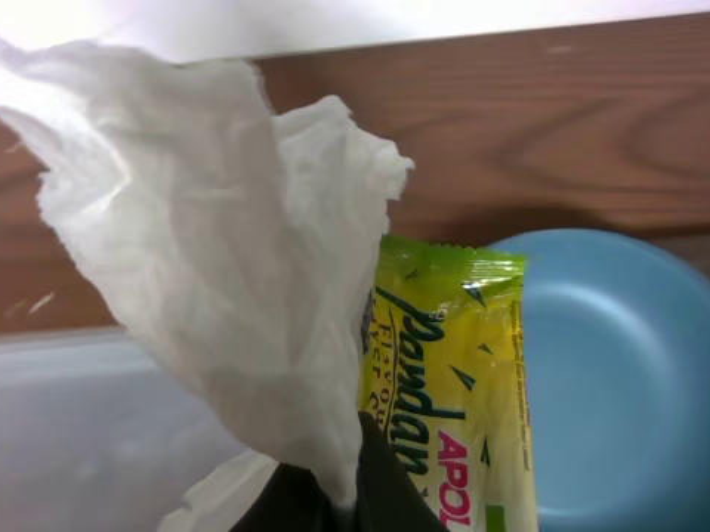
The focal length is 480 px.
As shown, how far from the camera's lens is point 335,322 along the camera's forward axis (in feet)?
0.32

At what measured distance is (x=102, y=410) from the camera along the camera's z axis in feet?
0.96

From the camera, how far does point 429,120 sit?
0.35 metres

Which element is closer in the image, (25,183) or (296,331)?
(296,331)

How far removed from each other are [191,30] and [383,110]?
0.468 feet

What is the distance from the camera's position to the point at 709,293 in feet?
0.89

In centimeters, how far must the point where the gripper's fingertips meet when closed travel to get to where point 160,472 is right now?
23.7

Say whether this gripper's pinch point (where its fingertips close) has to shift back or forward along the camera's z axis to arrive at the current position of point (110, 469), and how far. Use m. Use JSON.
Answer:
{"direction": "forward", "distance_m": 0.189}

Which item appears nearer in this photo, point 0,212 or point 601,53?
point 0,212

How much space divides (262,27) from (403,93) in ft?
0.36

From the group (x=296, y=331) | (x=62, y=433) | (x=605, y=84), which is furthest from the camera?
(x=605, y=84)

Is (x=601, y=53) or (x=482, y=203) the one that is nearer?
(x=482, y=203)

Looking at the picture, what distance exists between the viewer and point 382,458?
0.07 meters

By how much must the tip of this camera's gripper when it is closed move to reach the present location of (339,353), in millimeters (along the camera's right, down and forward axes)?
(1, -16, 1)

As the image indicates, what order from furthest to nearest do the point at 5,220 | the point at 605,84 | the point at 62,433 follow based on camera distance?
1. the point at 605,84
2. the point at 5,220
3. the point at 62,433

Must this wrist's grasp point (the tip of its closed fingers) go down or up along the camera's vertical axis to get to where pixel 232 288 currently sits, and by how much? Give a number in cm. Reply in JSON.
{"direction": "up", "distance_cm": 2.9}

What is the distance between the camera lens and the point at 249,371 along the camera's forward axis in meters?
0.10

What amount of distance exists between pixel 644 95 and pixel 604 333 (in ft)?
0.60

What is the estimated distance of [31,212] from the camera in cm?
32.9

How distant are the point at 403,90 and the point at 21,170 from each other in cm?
28.4

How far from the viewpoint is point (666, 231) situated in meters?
0.33

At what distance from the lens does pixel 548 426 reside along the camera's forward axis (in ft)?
0.97

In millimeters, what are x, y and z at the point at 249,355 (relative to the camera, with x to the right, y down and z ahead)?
(-21, 18, 96)

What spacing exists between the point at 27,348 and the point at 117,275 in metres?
0.27

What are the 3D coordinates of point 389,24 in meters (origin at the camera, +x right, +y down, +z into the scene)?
(0.025, -0.172, 0.342)

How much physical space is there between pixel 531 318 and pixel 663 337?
0.08 metres

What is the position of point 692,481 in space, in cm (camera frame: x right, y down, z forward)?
(19.1, 12.2, 27.6)
